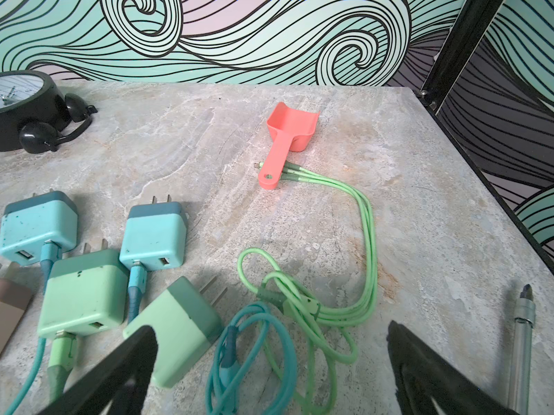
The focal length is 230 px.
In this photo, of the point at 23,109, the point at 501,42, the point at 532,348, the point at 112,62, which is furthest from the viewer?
the point at 112,62

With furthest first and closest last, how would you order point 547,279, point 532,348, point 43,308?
point 547,279 → point 532,348 → point 43,308

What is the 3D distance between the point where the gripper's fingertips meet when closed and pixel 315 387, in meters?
0.079

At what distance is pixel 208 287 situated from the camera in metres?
0.178

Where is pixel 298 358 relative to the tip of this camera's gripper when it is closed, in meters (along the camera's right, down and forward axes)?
(0.018, 0.044, 0.060)

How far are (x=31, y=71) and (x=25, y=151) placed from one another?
107 millimetres

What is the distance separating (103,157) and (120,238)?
115 mm

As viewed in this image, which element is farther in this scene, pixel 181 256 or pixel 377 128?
pixel 377 128

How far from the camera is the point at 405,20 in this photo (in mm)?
354

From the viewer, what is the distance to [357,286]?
186mm

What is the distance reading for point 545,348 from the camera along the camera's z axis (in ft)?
0.546

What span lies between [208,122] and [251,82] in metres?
0.151

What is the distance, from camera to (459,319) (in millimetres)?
175

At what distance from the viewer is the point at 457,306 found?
0.181 m

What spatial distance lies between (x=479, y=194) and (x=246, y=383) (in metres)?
0.279

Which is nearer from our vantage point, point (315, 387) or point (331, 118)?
point (315, 387)

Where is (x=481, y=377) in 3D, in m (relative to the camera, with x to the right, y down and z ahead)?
(0.130, 0.102, 0.155)

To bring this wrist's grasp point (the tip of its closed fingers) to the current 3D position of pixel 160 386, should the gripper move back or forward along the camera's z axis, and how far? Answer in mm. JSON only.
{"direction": "forward", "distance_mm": 32}

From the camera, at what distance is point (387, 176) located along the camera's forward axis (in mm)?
260

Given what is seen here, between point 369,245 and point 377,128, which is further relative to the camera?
point 377,128

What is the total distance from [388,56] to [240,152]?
1.011 feet

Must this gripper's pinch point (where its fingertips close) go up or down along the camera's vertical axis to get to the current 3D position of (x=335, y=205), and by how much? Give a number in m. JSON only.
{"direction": "up", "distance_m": 0.051}

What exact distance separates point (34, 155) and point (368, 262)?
36.3 centimetres

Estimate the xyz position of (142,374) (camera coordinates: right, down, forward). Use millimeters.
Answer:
(-50, 58, 86)

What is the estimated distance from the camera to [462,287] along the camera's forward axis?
0.190 m

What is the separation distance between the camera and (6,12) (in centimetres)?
32.3

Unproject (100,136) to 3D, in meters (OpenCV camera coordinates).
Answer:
(-0.215, -0.081, 0.277)
